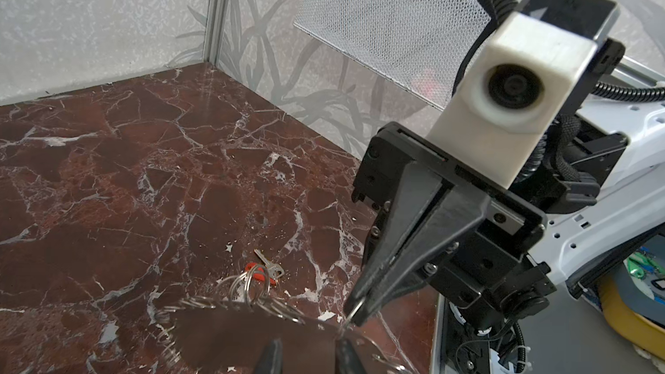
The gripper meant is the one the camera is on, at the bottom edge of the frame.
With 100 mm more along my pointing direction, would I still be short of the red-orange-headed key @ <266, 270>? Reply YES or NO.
YES.
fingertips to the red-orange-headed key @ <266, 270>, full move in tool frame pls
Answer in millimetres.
Left by 55 mm; down by 192 mm; forward by 258 mm.
